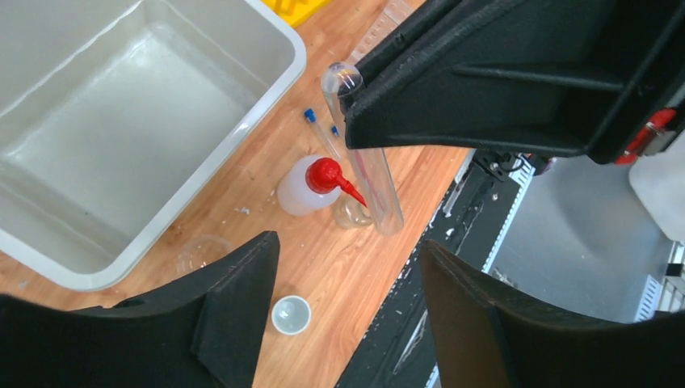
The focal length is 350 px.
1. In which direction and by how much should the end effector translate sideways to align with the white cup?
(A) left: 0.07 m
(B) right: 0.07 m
A
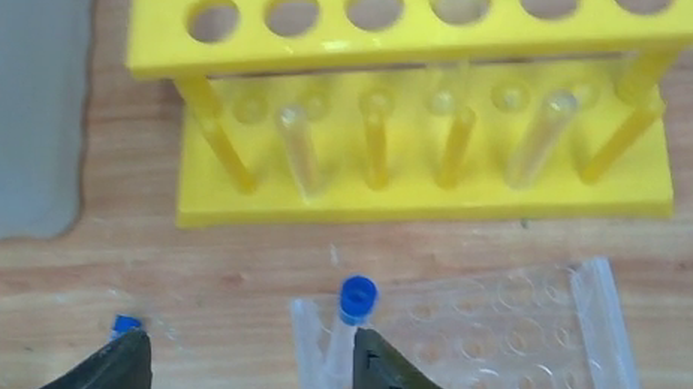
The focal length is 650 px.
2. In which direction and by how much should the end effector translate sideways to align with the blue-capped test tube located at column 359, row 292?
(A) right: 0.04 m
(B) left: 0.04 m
A
